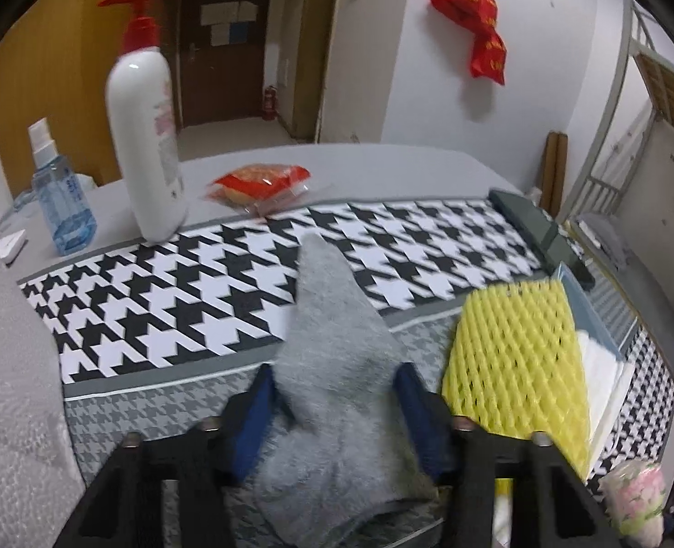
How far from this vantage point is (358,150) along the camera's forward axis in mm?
355

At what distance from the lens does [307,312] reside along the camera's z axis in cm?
13.6

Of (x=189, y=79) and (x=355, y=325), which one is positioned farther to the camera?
(x=189, y=79)

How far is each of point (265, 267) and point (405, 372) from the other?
11.6 cm

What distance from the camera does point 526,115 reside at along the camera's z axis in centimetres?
125.3

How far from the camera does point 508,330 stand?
123 millimetres

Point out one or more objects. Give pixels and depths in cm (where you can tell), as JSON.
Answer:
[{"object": "houndstooth cloth", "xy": [173, 298], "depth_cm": 15.5}, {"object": "white pump bottle", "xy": [146, 138], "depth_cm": 13.5}, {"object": "grey fuzzy sock", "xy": [334, 344], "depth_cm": 11.9}, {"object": "yellow foam net", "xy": [517, 358]}, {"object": "blue spray bottle", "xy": [61, 202]}, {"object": "red snack packet", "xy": [260, 186], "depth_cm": 21.6}]

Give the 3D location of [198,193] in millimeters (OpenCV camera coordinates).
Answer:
(-134, -81, 245)

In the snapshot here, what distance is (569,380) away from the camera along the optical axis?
3.37 inches

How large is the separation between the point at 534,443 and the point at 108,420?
18.2cm

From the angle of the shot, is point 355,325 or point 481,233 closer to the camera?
point 355,325

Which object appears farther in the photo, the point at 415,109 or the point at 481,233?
the point at 415,109

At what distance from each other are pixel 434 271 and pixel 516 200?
212mm

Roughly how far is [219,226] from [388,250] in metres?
0.133

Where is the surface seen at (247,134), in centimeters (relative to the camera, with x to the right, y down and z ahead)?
(-92.6, -147.7, 260.0)

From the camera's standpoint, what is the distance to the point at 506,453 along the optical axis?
5.8cm

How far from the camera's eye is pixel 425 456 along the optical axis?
2.60 inches

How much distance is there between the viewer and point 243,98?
2899 millimetres
